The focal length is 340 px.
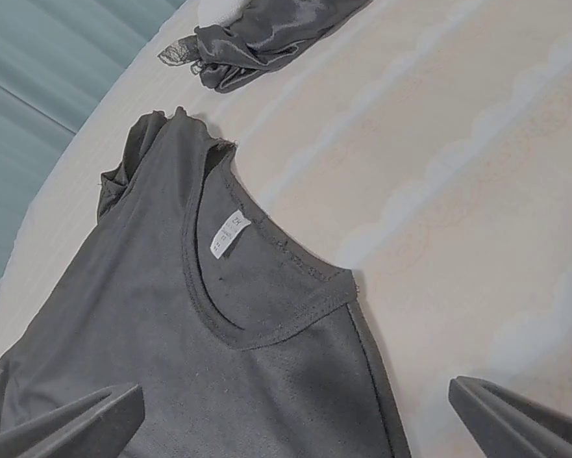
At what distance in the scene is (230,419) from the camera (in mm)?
150

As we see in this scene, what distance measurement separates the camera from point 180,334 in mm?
203

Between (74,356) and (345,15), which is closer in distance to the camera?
(345,15)

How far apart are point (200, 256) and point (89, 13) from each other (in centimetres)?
155.1

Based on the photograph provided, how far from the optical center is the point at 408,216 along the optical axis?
5.61 inches

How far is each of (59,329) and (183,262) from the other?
0.813 feet

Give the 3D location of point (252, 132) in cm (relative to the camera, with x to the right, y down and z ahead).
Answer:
(-2.6, -7.6, 25.9)

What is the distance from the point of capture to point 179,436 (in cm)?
16.5

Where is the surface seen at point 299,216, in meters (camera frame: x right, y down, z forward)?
(0.008, -0.007, 0.186)

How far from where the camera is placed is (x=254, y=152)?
0.245 m

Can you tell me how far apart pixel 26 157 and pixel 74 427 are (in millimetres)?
1973

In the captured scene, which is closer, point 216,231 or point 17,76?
point 216,231

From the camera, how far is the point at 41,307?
427mm

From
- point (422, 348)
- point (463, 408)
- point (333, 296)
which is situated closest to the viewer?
point (463, 408)

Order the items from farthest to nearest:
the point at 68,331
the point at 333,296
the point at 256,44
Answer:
the point at 68,331 → the point at 256,44 → the point at 333,296

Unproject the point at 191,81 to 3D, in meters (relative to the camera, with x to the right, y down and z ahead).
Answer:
(-0.130, -0.203, 0.433)

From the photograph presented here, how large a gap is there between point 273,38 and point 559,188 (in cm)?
24.9

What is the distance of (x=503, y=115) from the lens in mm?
130

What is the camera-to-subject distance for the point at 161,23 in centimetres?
130.4

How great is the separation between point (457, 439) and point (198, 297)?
16.1 centimetres

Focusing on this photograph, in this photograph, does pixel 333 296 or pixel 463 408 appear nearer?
pixel 463 408

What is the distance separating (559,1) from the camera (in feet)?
0.418

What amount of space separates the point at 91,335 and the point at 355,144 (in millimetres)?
286
